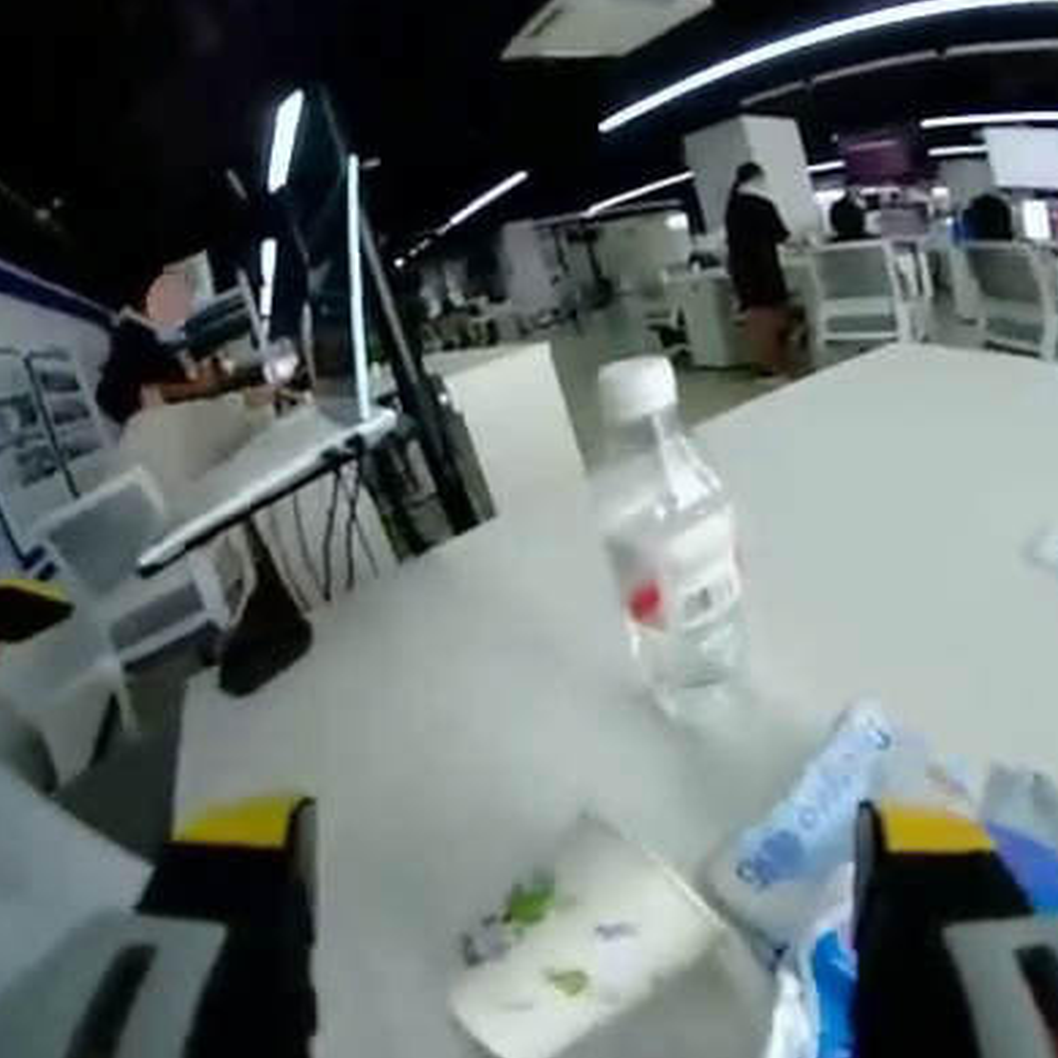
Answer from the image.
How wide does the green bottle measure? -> green bottle not found
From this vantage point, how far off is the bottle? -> approx. 23.5 cm
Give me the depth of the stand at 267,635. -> approx. 45.2 cm
